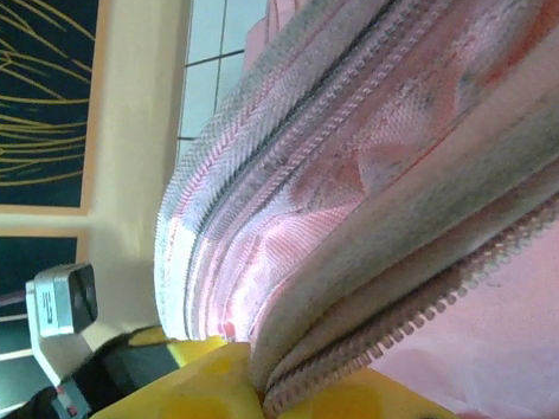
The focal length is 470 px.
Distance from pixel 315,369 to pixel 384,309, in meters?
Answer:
0.014 m
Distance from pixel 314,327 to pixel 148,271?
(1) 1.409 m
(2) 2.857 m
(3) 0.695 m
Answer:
3
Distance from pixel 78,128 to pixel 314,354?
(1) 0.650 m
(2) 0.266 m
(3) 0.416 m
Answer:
1
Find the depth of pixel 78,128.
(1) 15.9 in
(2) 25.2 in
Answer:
2
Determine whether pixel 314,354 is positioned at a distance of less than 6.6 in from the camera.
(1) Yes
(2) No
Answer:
1
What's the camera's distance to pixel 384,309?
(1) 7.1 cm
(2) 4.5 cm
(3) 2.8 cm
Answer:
1
